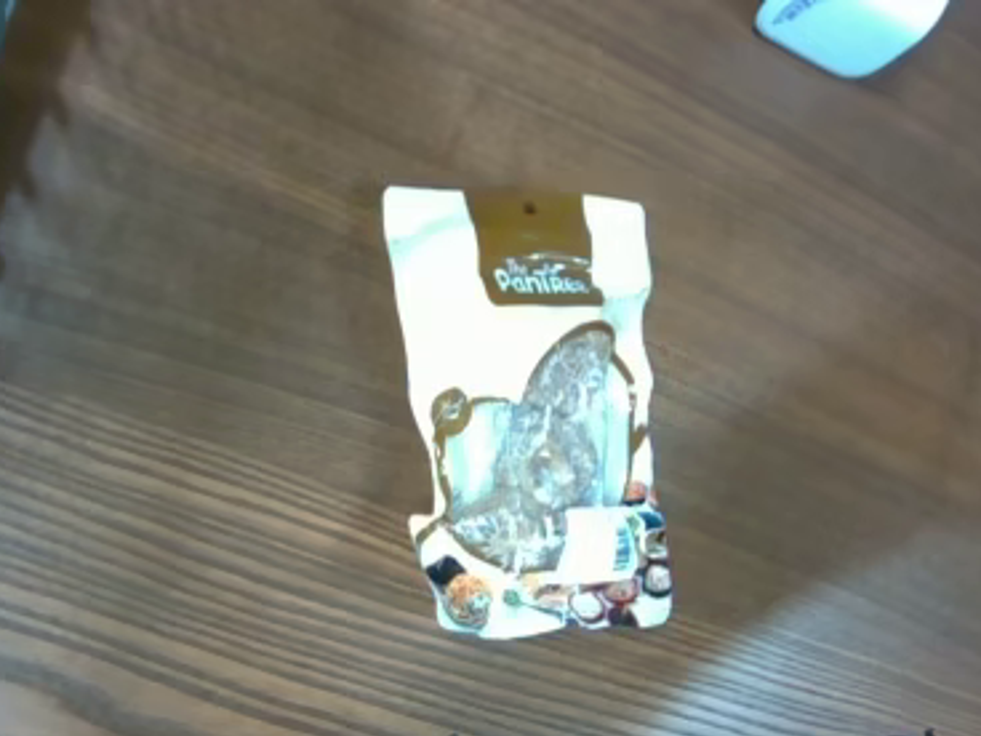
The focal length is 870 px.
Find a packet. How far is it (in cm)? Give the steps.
Pixel: (518, 265)
Endpoints: (512, 194), (548, 630)
Apparent span = √((548 − 512)² + (630 − 194)²) = 437 px
Real span ≈ 22.2 cm
Distance = focal length × real span ÷ apparent span = 870 × 22.2 ÷ 437 = 44.2 cm
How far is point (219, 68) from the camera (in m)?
0.402
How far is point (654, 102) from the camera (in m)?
0.480
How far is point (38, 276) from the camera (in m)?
0.378
